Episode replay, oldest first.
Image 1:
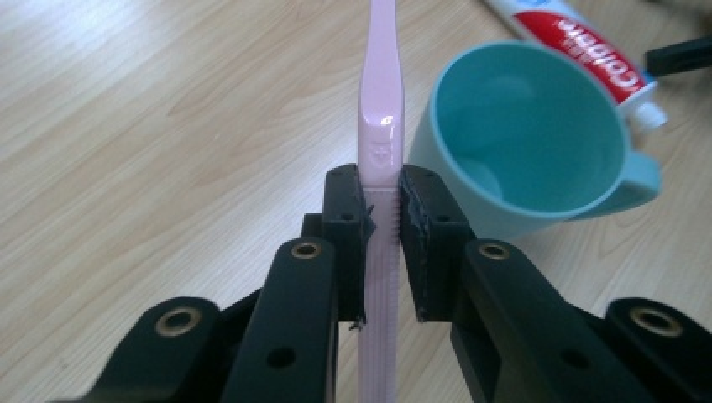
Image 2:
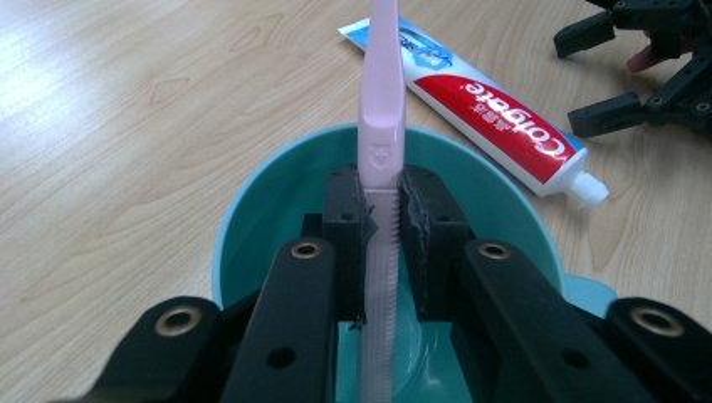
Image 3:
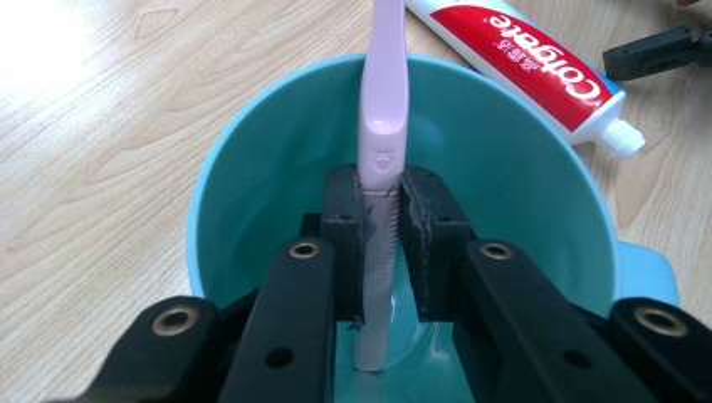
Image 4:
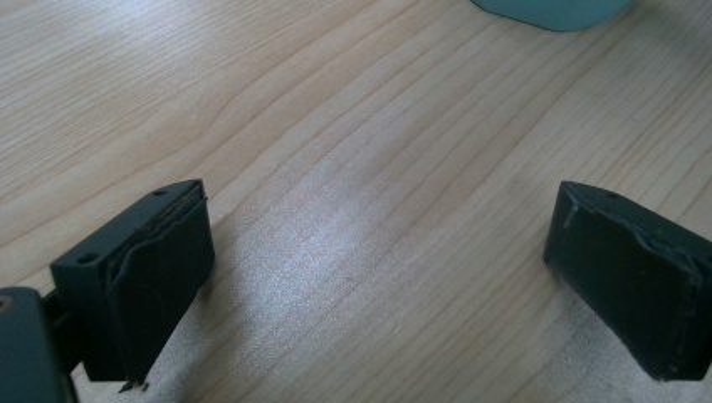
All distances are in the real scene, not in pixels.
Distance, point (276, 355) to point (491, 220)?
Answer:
0.067 m.
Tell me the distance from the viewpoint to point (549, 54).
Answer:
0.128 m.
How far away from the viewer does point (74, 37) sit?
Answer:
0.127 m.
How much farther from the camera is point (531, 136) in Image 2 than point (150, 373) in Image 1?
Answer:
0.160 m.
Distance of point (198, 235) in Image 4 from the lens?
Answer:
0.079 m.
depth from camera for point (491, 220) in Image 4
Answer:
0.102 m.
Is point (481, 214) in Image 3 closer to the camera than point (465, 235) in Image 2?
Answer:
No.
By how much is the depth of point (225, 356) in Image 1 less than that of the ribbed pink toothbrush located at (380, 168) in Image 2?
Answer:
0.040 m.
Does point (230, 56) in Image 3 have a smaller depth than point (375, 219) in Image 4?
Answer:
No.
